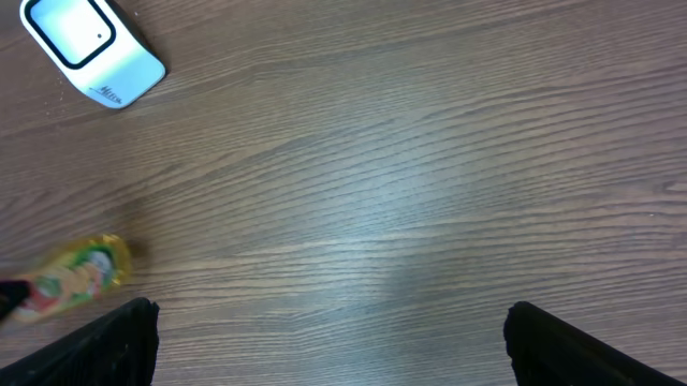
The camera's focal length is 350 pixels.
* **camera range to point (658, 257):** 326 mm
* **point (630, 324) camera depth:** 323 mm
* **3D dist point (281, 98) to point (630, 324):** 424 mm
* **closer to viewer point (86, 353) vs point (365, 80):** Point (86, 353)
* **closest to lens, point (404, 367) or point (281, 98):** Point (404, 367)
